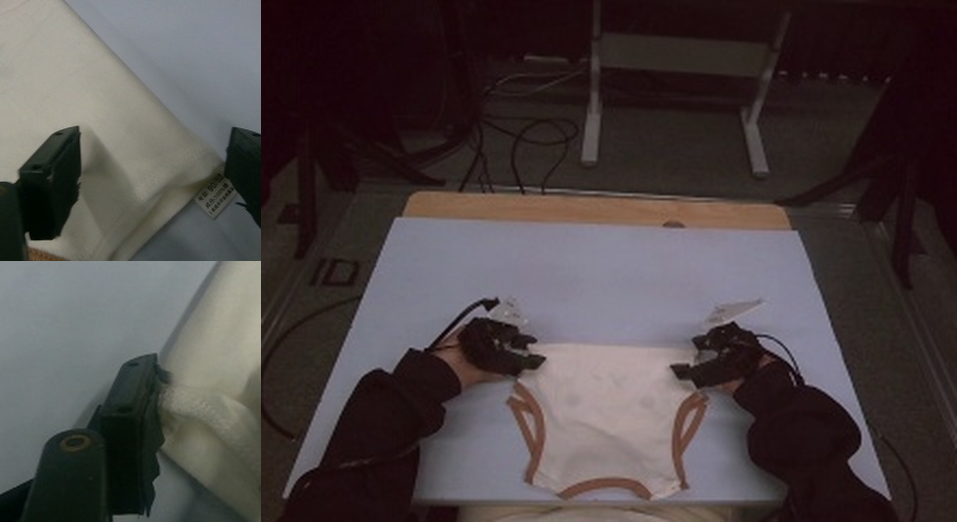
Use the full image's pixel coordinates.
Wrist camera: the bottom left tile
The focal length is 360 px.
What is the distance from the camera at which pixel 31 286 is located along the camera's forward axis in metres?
0.126

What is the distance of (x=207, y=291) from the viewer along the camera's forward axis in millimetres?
119

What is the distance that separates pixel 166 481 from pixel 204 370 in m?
0.032

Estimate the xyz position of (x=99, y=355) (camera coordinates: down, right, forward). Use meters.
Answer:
(-0.012, -0.010, 0.116)

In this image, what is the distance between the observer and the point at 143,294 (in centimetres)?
12.1

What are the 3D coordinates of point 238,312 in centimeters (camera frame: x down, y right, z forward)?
(-2.3, 3.2, 10.1)

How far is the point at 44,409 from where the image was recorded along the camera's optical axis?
11.2cm

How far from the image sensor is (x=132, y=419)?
0.070 meters

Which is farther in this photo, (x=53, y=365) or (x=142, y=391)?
(x=53, y=365)

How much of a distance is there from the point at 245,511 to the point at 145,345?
0.191 feet

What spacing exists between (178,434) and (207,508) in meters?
0.025

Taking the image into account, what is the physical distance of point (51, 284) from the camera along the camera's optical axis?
12.6cm

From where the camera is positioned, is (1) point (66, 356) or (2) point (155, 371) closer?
(2) point (155, 371)

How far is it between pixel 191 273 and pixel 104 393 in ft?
0.172

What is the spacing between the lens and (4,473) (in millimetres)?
107

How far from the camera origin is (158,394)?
0.089 metres
